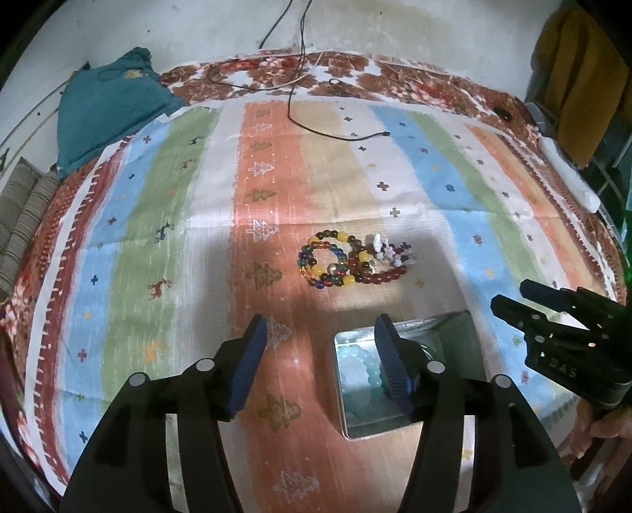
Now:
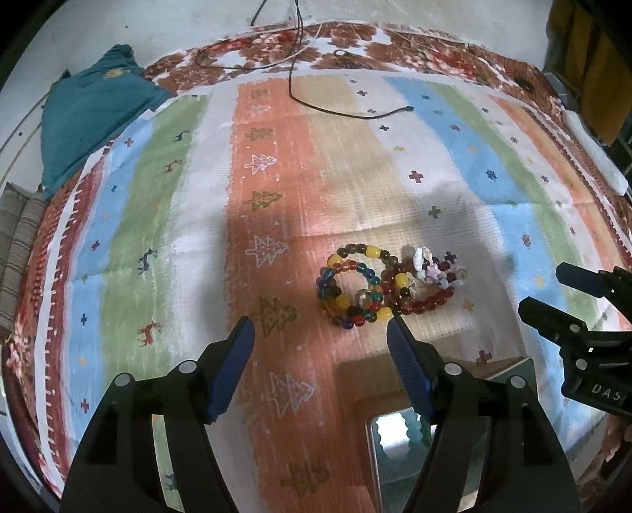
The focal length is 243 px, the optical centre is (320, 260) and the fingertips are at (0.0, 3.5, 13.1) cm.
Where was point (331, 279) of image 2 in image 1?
[309, 254]
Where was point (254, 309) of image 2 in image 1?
[249, 270]
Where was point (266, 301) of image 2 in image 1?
[259, 265]
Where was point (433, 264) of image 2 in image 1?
[389, 247]
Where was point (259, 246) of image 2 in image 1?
[256, 227]
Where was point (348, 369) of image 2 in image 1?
[319, 318]
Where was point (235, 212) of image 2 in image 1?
[240, 202]
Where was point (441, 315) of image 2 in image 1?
[395, 286]
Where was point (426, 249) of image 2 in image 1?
[383, 235]
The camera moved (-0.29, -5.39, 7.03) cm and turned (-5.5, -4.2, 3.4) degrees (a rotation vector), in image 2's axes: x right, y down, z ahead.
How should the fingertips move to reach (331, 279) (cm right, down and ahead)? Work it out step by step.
Same point in image 1: (309, 254)
Lens distortion: small
With the camera's turn undone = (309, 254) rotated by (5.5, 4.2, -3.4) degrees = (326, 231)
Shift in y = 231 - 279 = -48 px
Pixels from centre = 231 - 260 = -29 px
Depth = (focal length * move down - pixels from centre * move ahead) / shift = (243 * (-5.39) - (-29) * 7.03) / (-48) = (-1309.77 - (-203.87)) / (-48) = -1105.9 / (-48) = 23.0 cm
Right of the camera = (x - centre x) * depth / focal length = (331 - 320) * 23.0 / 243 = 1.0 cm
Down from the camera = (y - centre y) * depth / focal length = (279 - 260) * 23.0 / 243 = 1.8 cm
From the fingertips = (right, down, depth) - fingertips = (1.0, 1.8, 23.0) - (0.0, 3.5, 13.1) = (1.0, -1.7, 9.9) cm
Between the fingers? no
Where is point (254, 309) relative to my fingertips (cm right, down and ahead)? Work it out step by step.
Same point in image 1: (249, 270)
Lens distortion: small
With the camera's turn undone = (249, 270) rotated by (5.5, 4.2, -3.4) degrees = (268, 250)
Shift in y = 250 - 309 = -59 px
Pixels from centre = 250 - 260 = -10 px
Depth = (focal length * move down - pixels from centre * move ahead) / shift = (243 * (-5.39) - (-10) * 7.03) / (-59) = (-1309.77 - (-70.3)) / (-59) = -1239.47 / (-59) = 21.0 cm
Right of the camera ~ -5.9 cm
Down from the camera ~ 4.4 cm
From the fingertips = (right, down, depth) - fingertips = (-5.9, 4.4, 21.0) - (0.0, 3.5, 13.1) = (-5.9, 0.9, 7.9) cm
Between the fingers? no
